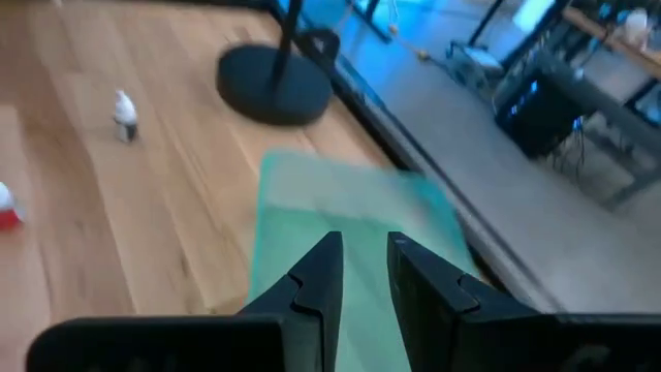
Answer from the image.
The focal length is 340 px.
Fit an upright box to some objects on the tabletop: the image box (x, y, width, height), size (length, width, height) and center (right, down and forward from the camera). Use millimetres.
1. small white bottle: [114, 90, 23, 53], [18, 15, 43], [-191, -62, 313] mm

